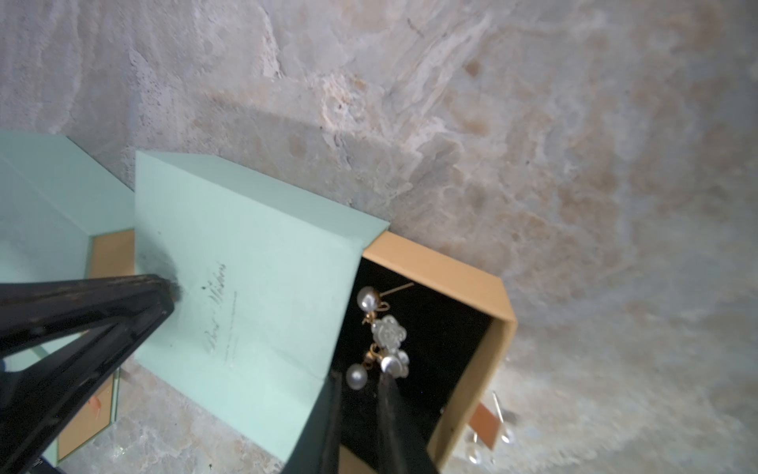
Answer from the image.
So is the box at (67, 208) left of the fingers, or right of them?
In the photo, the box at (67, 208) is found to the left of the gripper.

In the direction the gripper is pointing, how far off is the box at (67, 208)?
The axial distance from the jaws to the box at (67, 208) is 50 mm.

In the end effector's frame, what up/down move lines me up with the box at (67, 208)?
The TCP, moving up or down in the gripper's frame to center on the box at (67, 208), needs to go 45 mm up.

